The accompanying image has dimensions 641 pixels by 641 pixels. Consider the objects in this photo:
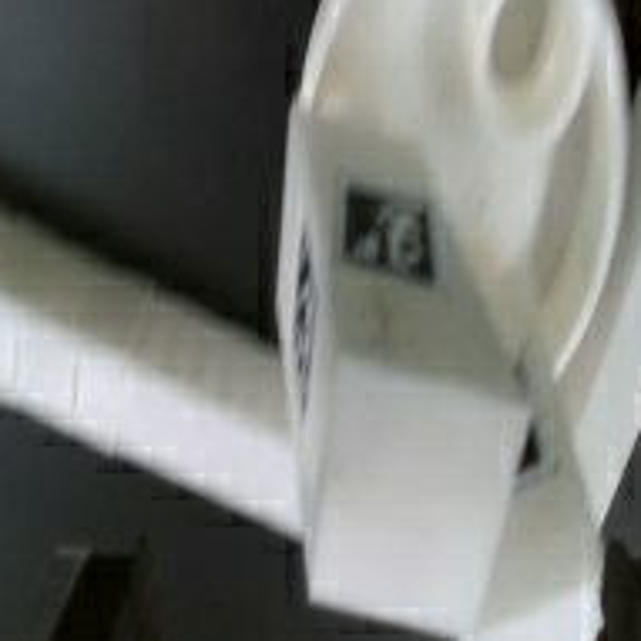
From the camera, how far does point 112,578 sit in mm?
77

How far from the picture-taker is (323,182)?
12.3 cm

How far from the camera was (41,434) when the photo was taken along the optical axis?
0.757ft

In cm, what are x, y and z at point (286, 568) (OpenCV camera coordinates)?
(-1.5, 6.4, 24.5)

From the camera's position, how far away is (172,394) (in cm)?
18.6

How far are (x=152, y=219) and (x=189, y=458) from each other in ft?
0.17

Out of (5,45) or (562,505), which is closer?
(562,505)

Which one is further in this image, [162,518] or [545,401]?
[162,518]

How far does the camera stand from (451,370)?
3.73 inches

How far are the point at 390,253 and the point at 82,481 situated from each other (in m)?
0.18

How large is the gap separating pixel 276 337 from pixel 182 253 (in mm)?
40

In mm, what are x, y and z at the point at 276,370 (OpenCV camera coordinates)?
(-17, 11, 207)

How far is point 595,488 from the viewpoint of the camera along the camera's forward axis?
0.19m

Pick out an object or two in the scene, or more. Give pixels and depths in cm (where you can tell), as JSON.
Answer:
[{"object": "tagged leg", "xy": [401, 374], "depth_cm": 9.3}, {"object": "rail", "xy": [99, 357], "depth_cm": 18.4}, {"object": "seat", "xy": [468, 105]}]

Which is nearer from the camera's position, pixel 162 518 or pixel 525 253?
pixel 525 253

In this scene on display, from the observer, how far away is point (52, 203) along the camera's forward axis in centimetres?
20.4

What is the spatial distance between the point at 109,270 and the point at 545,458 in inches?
6.22

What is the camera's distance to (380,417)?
96 mm
